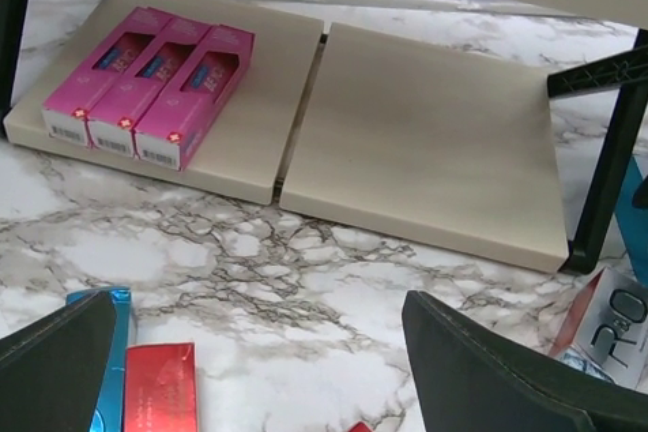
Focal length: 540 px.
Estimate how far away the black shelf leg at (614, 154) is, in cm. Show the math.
True size ≈ 15.0 cm
Opposite edges: (577, 273), (638, 82)
Size in pixels = √((638 - 577)² + (273 - 82)²) = 201 px
Depth = focal length × true size / size in pixels = 540 × 15.0 / 201 = 40.3 cm
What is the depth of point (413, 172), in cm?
44.7
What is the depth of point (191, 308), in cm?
38.6
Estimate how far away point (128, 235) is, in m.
0.418
